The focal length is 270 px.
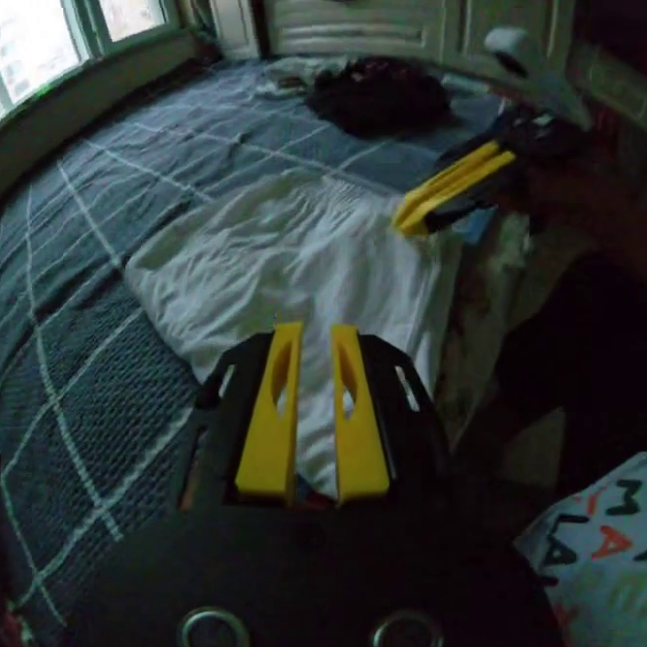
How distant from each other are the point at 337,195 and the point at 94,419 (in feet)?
1.536

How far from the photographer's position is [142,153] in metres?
0.699

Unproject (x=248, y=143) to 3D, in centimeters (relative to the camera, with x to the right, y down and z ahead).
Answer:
(-19.6, -47.7, 61.6)

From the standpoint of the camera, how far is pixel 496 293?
344 millimetres

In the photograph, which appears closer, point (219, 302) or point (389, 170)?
point (219, 302)

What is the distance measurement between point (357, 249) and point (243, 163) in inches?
16.63

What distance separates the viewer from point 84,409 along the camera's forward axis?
260 mm

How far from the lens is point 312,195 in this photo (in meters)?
0.408

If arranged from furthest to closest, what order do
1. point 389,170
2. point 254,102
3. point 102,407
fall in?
point 254,102 → point 389,170 → point 102,407

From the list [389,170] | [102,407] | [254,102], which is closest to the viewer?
[102,407]

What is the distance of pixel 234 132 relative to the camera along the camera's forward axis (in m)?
0.667

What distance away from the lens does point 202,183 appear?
0.521m

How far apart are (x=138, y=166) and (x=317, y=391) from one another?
0.875 m

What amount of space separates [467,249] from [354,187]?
0.675 feet

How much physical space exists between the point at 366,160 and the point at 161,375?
21.65 inches

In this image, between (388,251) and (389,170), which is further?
(389,170)

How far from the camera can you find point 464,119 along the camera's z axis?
0.662 meters

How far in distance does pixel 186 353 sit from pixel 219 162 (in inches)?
21.06

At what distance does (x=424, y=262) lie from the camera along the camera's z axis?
0.303m

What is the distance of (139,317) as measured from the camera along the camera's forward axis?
335 millimetres

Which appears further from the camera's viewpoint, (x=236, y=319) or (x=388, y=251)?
(x=388, y=251)

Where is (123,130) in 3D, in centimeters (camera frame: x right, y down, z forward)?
(-98.0, -96.3, 92.6)

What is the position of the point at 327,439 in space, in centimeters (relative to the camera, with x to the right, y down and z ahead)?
(0.4, 9.5, 21.2)
